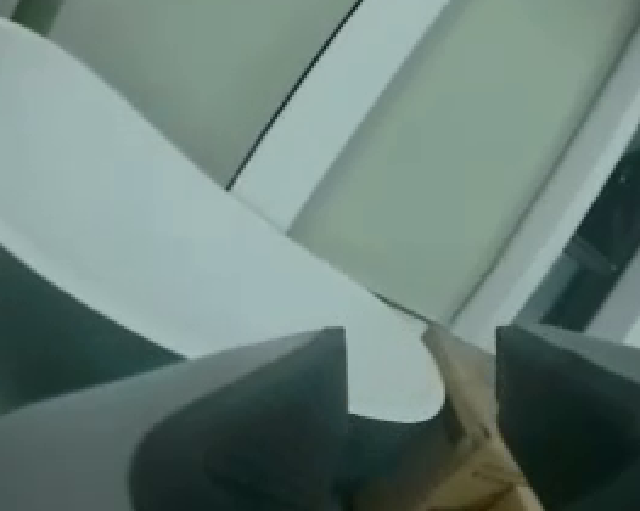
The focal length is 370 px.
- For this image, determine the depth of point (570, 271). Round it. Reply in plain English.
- About 1.9 m from the camera.
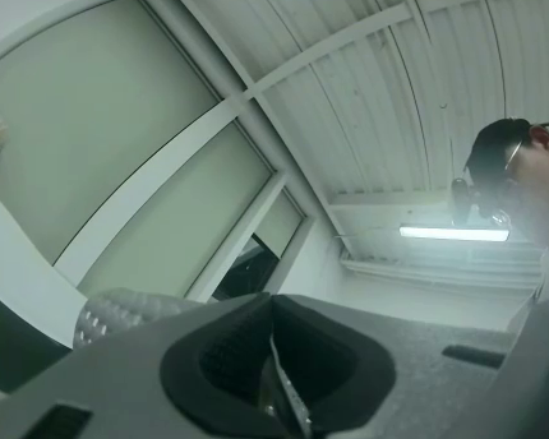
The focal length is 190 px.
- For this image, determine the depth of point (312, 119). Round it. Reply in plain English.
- About 1.7 m from the camera.
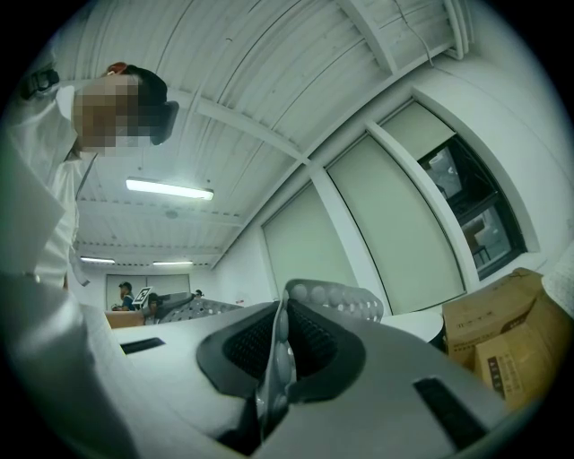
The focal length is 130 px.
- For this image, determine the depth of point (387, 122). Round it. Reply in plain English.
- About 1.1 m from the camera.
